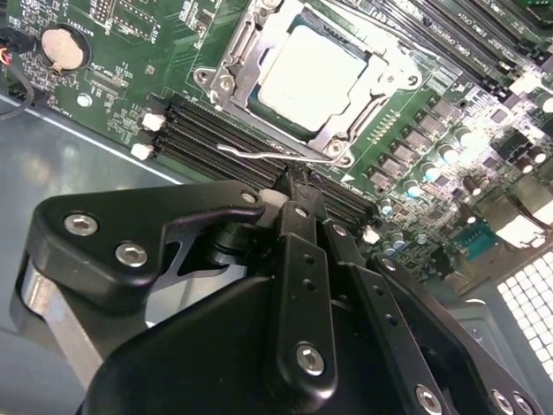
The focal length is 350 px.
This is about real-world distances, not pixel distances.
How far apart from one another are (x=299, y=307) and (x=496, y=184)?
0.196 metres

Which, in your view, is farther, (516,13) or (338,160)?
(338,160)

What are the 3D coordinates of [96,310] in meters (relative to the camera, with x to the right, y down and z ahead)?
(-0.035, 0.020, 0.067)

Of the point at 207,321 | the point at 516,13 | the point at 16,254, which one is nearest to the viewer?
the point at 207,321

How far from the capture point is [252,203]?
0.360 ft

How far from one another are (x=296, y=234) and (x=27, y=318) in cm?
6.9

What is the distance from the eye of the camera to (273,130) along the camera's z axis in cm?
19.9

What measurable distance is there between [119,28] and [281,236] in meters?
0.143

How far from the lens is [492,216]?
0.688 ft

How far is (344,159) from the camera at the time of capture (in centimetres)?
21.0

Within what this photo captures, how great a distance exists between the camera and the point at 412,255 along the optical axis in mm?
254

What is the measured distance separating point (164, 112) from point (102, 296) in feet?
0.446

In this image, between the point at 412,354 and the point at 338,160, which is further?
the point at 338,160

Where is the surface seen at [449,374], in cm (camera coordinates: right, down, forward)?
(4.4, 4.3, 8.9)

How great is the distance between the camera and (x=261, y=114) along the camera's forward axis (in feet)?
0.633

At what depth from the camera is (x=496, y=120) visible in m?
0.190

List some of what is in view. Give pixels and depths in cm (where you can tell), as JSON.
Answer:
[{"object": "green board", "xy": [152, 75], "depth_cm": 18.4}, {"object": "thin wire lever", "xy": [258, 156]}, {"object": "cover", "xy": [351, 114], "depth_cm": 18.6}, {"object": "cpu", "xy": [314, 77], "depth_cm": 17.4}]

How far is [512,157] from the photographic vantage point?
0.631 feet
